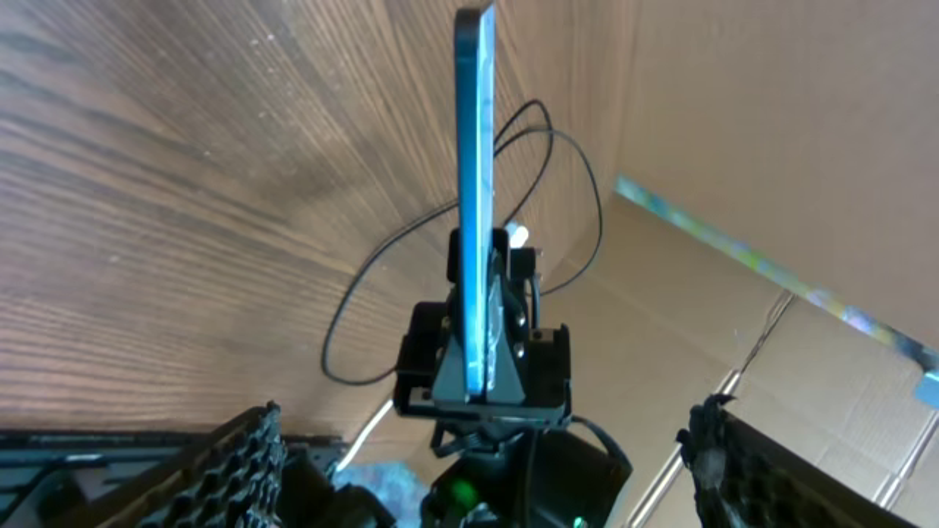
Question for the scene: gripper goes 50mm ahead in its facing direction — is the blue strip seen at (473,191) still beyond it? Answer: yes
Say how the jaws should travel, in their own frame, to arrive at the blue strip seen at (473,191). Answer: right by 1mm; up by 23mm; forward by 88mm
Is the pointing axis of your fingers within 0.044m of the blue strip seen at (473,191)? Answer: yes
